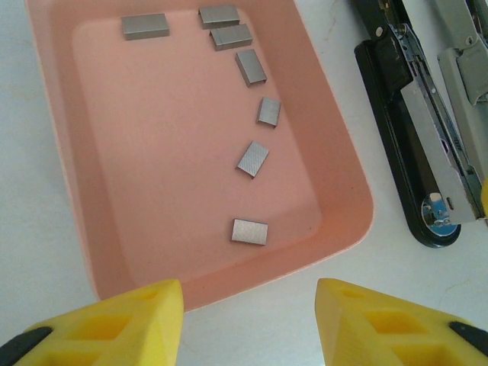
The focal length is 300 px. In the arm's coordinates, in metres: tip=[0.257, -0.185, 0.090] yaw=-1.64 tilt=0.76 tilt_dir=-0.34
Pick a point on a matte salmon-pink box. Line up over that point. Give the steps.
Matte salmon-pink box: at (152, 168)
Spot straight below the gripper: (228, 287)
Offset right in the picture ≈ -0.036 m
Offset up in the picture ≈ 0.063 m
Picture right, in the arm's axes = (cos(yaw), sin(yaw)) = (cos(-1.64), sin(-1.64)) = (-0.069, -0.998)
Picture up, in the arm's axes = (-sin(yaw), cos(yaw)) = (0.998, -0.069)
Move = offset right × picture right + offset up × picture up = -0.036 × (-0.069, -0.998) + 0.063 × (0.998, -0.069) = (0.065, 0.032) m
Target = tip + move = (0.257, -0.185) + (0.065, 0.032) = (0.322, -0.153) m
Length of the move = √(0.065² + 0.032²) = 0.072 m
Lined up before moving (within 0.02 m)? 0.072 ≥ 0.02, so no
